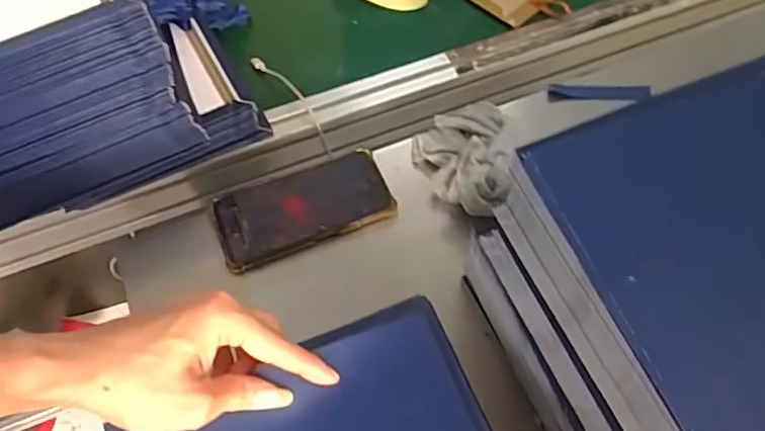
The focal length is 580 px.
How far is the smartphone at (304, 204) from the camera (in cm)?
56.1
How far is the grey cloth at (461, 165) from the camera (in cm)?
56.7
